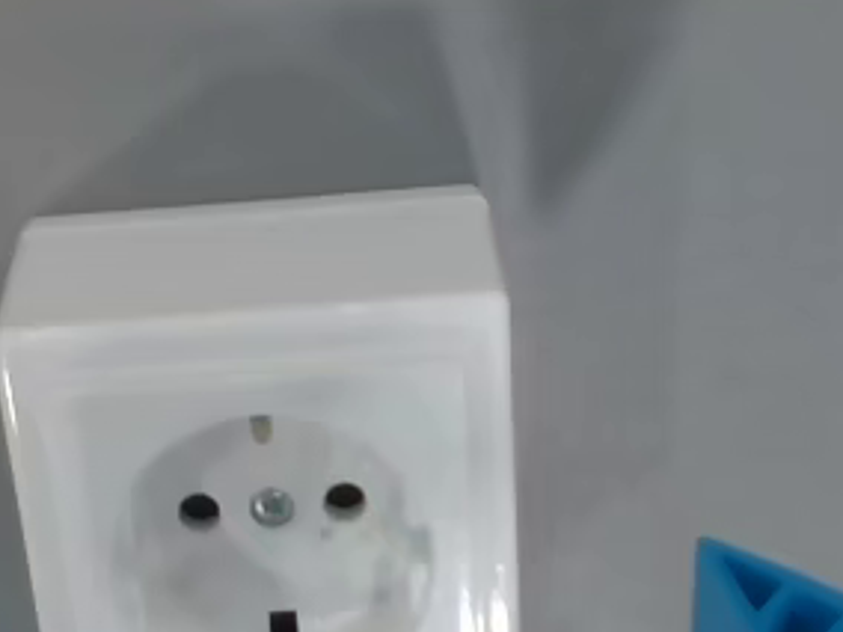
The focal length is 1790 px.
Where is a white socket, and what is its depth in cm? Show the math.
Pixel: (256, 357)
Endpoints: (19, 497), (513, 459)
Apparent span = sqrt((513 - 19)^2 + (497 - 459)^2) = 495 px
Real span: about 6.0 cm
Distance from the camera = focal length * real span / apparent span = 1790 * 6.0 / 495 = 21.7 cm
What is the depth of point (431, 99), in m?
0.242
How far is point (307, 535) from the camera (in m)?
0.236
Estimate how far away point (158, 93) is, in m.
0.242
